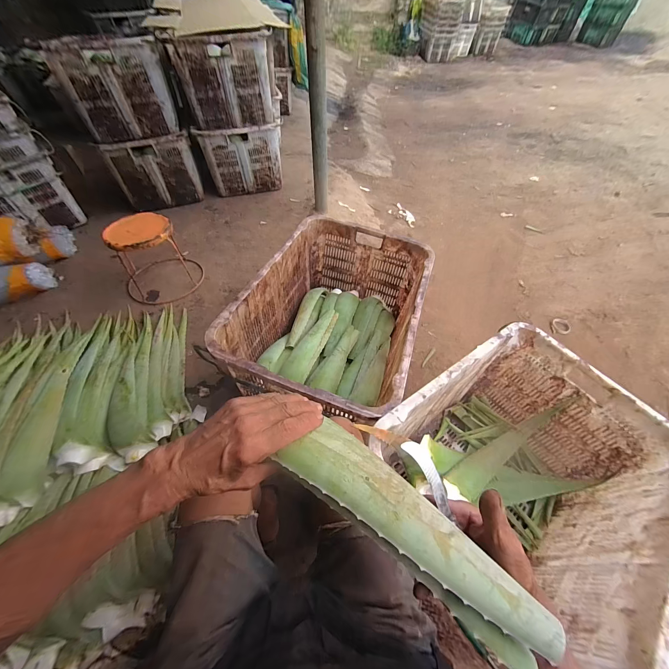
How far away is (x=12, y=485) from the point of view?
560 mm

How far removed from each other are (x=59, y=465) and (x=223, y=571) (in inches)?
21.17

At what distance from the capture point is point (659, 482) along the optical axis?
0.596 m

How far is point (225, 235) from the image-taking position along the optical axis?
1357 millimetres

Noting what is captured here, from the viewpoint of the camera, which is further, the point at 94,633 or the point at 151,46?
the point at 151,46

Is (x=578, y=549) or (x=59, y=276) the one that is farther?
(x=59, y=276)

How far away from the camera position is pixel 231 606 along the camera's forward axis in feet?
1.132

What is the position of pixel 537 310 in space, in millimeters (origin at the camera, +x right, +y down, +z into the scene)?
(1007, -120, 1409)

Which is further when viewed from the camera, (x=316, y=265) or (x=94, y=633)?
(x=316, y=265)

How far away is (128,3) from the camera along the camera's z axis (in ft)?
5.122

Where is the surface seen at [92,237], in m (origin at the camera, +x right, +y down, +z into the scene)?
(-1.115, -0.450, 1.310)

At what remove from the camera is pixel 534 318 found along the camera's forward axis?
1.378 m

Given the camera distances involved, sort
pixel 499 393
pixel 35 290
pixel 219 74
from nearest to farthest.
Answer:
pixel 499 393 → pixel 35 290 → pixel 219 74

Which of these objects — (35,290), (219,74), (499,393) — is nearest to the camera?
(499,393)

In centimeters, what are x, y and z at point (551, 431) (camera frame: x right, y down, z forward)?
(63.7, 28.5, 83.1)

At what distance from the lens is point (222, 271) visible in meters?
1.218

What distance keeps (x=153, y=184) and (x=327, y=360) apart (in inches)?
48.13

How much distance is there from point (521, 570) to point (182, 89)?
5.723 ft

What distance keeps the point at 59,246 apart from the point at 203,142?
75.2 cm

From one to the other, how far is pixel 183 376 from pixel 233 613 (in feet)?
2.238

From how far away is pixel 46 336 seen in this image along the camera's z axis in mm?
854

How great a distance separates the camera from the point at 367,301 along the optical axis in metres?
1.048

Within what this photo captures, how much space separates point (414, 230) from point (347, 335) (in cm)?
103.3
